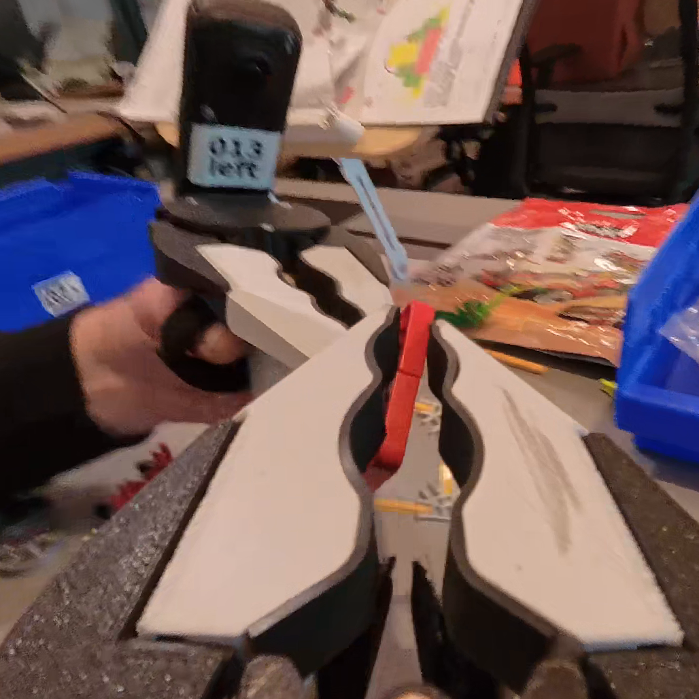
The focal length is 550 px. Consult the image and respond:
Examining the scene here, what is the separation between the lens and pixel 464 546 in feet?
0.235

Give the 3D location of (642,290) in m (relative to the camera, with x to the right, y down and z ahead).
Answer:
(0.159, -0.030, 0.276)

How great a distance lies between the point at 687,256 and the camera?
0.346m

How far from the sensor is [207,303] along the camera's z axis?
0.205 meters

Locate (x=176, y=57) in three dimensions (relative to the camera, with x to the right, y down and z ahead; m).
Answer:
(-0.162, -0.286, 0.590)

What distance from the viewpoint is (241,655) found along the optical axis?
0.204 ft

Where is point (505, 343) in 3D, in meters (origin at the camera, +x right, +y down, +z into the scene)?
(0.127, -0.003, 0.416)

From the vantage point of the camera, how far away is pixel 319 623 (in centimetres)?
6.6

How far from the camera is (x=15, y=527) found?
35.6cm

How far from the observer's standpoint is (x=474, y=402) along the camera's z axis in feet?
0.325

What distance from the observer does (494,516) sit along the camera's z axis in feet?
0.245

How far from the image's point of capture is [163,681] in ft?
0.196
